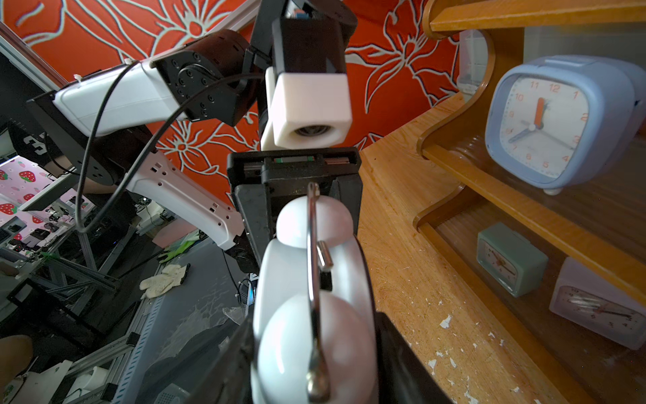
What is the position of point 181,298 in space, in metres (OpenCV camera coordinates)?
(-0.389, 0.275, 0.655)

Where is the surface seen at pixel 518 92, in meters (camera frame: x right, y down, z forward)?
(0.183, -0.088, 0.204)

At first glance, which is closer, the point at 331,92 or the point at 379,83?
the point at 331,92

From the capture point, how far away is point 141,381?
20.48 inches

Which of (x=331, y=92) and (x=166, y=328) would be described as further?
(x=166, y=328)

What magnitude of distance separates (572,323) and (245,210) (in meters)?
0.37

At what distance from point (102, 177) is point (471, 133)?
20.48 inches

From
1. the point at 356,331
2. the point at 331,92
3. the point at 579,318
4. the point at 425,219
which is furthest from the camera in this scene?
the point at 425,219

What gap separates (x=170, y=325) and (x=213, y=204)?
0.42m

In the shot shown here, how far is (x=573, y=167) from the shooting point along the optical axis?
171 millimetres

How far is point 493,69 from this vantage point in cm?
28.0

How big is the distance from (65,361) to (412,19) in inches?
52.19

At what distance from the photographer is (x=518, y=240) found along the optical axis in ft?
0.86

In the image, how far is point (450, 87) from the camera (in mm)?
689

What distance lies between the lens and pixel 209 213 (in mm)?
387

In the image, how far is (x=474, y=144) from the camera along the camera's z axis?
0.29 meters

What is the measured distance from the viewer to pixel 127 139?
1.034ft
